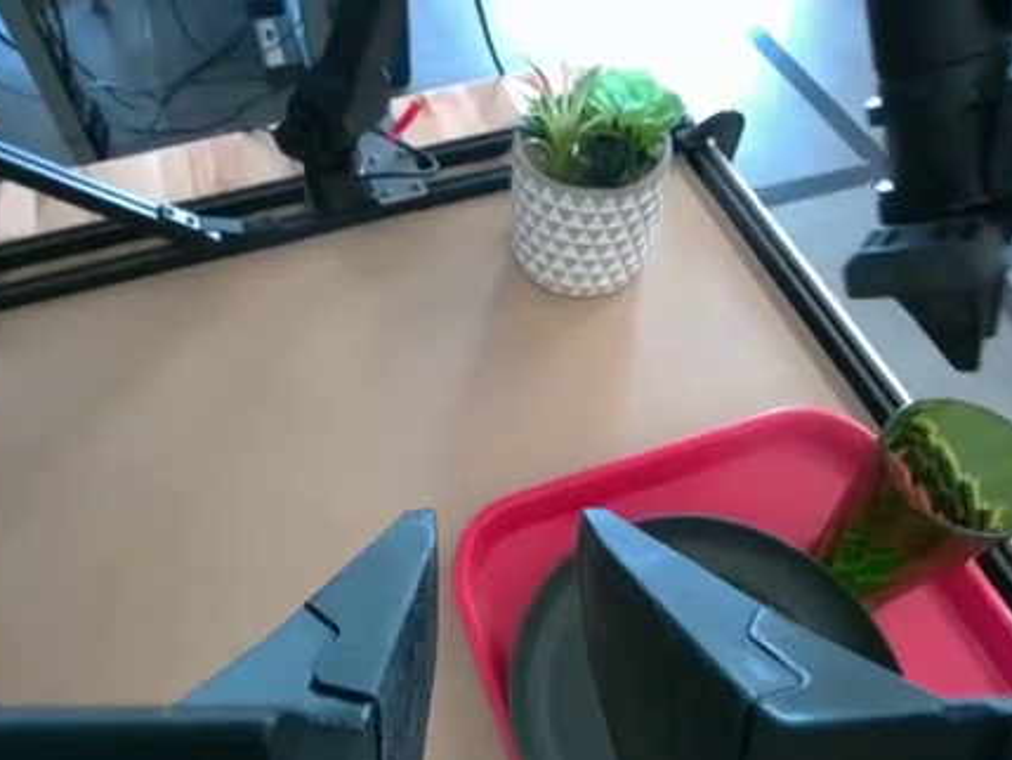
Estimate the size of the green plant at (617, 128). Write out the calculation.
Actual span ≈ 12.4 cm
Endpoints: (520, 128), (673, 128)
Span in the image = 673 - 520 = 153 px
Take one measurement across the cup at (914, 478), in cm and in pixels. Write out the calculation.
Actual span ≈ 9.1 cm
Endpoints: (887, 426), (959, 564)
Span in the image = √((959 - 887)² + (564 - 426)²) = 156 px
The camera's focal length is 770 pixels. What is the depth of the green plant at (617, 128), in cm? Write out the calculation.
Depth = focal length · actual span / span in the image = 770 · 12.4 / 153 = 62.4 cm
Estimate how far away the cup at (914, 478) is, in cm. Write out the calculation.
Depth = focal length · actual span / span in the image = 770 · 9.1 / 156 = 44.9 cm
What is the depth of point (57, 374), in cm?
69.3
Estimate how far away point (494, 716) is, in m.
0.519
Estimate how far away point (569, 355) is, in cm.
68.0
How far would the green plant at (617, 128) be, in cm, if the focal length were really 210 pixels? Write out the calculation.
Depth = focal length · actual span / span in the image = 210 · 12.4 / 153 = 17.0 cm
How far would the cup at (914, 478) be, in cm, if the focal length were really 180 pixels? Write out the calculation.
Depth = focal length · actual span / span in the image = 180 · 9.1 / 156 = 10.5 cm
